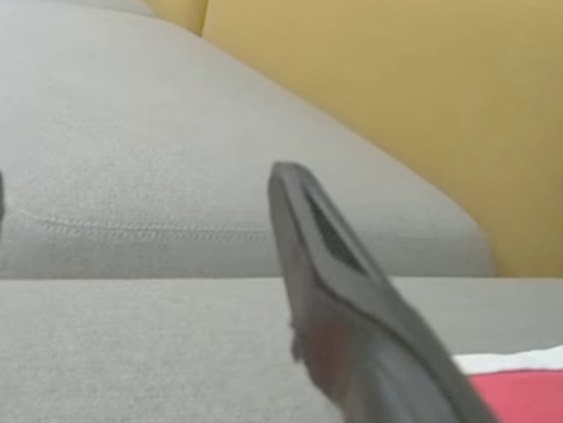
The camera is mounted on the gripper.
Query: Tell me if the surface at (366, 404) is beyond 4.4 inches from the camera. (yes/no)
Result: no
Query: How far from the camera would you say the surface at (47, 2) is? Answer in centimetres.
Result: 136.6 centimetres
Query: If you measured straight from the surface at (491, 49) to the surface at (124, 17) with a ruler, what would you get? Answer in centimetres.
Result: 81.2 centimetres
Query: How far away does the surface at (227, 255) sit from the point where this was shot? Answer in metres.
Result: 0.630 metres
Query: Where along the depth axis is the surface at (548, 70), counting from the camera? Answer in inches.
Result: 31.6 inches
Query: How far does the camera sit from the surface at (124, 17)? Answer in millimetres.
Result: 1397 millimetres
